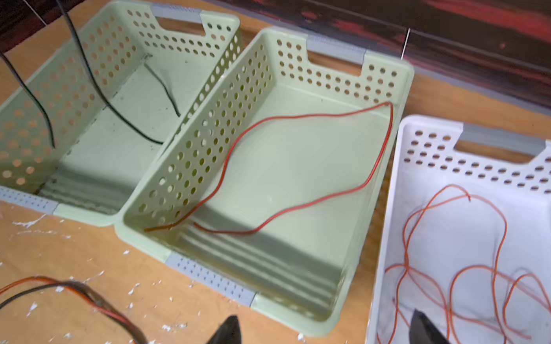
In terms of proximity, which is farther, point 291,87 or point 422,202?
point 291,87

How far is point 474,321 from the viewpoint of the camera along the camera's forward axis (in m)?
0.228

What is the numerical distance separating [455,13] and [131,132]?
487 mm

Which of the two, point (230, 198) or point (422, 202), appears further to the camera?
point (230, 198)

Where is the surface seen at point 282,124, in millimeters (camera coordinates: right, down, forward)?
(13, -63, 384)

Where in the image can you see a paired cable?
(103,309)

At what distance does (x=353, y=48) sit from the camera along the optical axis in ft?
1.051

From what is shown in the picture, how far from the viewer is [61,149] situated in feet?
1.357

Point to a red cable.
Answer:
(291, 116)

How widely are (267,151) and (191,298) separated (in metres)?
0.184

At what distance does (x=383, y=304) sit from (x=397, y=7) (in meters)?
0.389

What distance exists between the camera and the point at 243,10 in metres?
0.570

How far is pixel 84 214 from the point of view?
269mm

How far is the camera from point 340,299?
19.3 cm

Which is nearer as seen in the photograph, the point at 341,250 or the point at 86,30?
the point at 341,250

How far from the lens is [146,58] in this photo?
1.637 feet

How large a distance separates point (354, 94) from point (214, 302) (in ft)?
0.983

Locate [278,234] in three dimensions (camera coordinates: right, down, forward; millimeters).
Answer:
(6, 68, 308)

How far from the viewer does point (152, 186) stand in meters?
0.279
